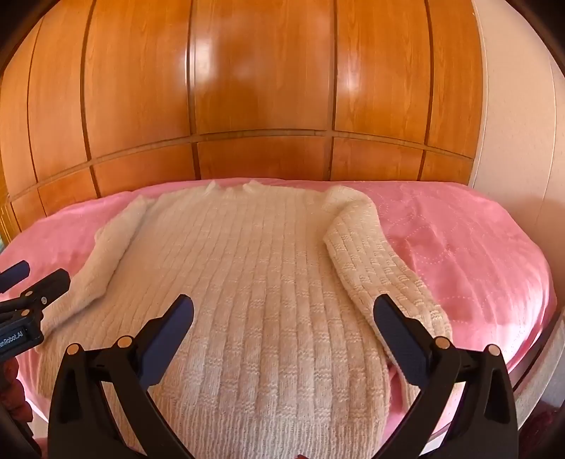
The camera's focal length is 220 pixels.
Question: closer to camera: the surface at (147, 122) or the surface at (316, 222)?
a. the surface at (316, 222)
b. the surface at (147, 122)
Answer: a. the surface at (316, 222)

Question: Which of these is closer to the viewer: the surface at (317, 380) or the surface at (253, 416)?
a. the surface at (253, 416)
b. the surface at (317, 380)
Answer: a. the surface at (253, 416)

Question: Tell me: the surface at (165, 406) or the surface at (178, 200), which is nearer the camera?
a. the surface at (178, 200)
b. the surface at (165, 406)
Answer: b. the surface at (165, 406)

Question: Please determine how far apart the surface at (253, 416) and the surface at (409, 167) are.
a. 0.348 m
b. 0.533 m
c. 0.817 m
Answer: c. 0.817 m

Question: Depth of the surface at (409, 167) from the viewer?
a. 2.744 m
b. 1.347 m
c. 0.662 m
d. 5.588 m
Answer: c. 0.662 m

